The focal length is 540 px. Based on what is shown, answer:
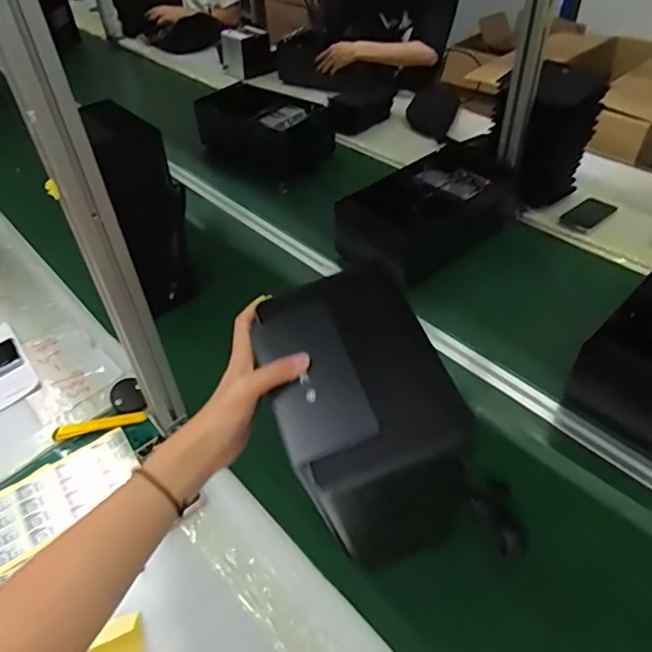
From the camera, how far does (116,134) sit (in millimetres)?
932

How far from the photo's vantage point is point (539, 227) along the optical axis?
1.157 m

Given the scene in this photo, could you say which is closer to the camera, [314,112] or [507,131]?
[507,131]

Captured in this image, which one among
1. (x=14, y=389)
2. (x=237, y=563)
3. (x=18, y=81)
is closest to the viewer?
(x=18, y=81)

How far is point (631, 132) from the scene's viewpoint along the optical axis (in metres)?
1.335

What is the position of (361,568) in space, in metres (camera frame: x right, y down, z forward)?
(0.042, 0.287, 0.645)

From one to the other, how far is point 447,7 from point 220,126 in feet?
2.734

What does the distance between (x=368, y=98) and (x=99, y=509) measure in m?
1.436

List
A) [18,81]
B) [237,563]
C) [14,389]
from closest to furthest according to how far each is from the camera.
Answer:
[18,81], [237,563], [14,389]

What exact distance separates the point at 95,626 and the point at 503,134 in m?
1.121

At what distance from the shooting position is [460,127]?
153.5 cm

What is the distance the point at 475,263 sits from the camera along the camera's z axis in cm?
105.1

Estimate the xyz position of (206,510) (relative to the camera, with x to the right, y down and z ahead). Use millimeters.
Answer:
(-161, 248, 727)

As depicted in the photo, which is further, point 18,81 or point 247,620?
point 247,620

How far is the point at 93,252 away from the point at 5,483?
406mm

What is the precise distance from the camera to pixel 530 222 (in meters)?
1.173

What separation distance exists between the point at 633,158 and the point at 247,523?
128.6 centimetres

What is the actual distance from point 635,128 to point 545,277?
603mm

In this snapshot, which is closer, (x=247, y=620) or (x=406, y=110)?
(x=247, y=620)

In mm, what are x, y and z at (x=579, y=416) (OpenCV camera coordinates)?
(401, 143, 862)

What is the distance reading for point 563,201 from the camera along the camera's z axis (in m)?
1.235

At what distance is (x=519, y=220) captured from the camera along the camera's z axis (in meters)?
1.170

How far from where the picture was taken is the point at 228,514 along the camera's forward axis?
72.0 cm
